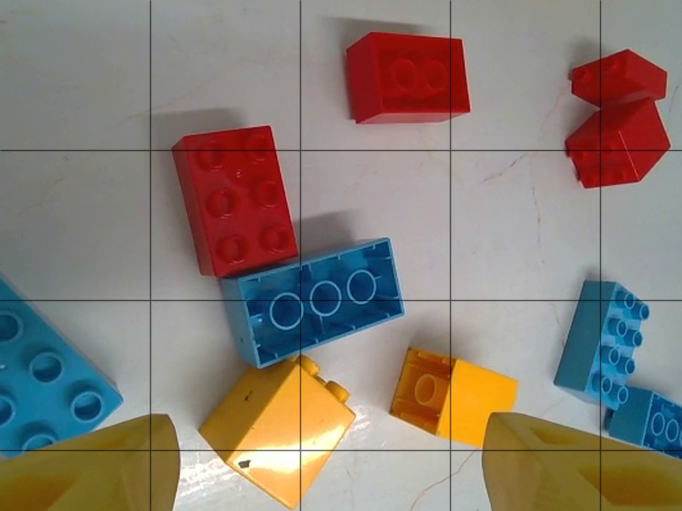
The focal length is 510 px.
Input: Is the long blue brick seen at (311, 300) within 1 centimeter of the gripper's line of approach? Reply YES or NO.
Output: NO
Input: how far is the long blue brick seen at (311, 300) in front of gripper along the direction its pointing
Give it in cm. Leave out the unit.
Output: 9.2
